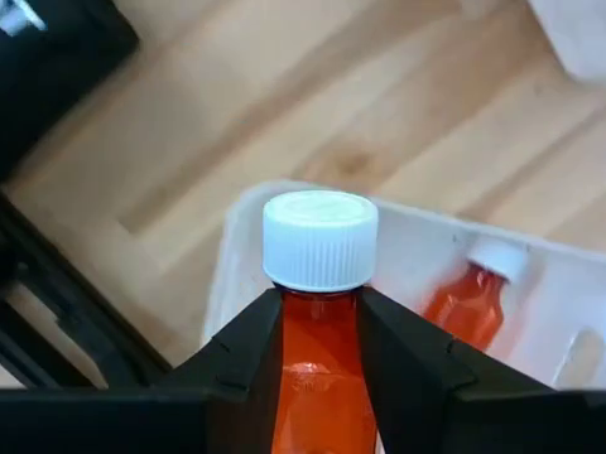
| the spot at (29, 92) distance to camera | 20 cm |
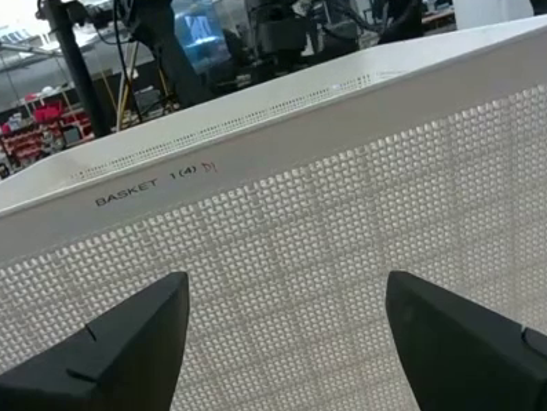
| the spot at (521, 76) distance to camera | 17 cm |
